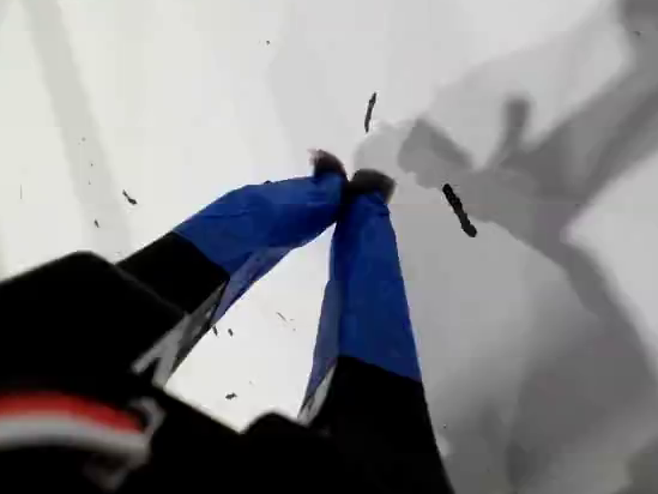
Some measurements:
measured depth of the point at [613, 422] (centimetres):
15.3
camera range to the point at [641, 140] (centimetres):
13.5
depth order the point at [628, 461] vs the point at [647, 40] - farther:
point at [628, 461]
closest between the point at [384, 103] and the point at [651, 479]:
point at [651, 479]
the point at [605, 257] depth from viewpoint (centimetres):
14.6
straight-line distance the point at [641, 140] to the point at [605, 257] (centimetres):
2.9
line length the point at [384, 103] to the point at [613, 422] (centimetres):
10.9
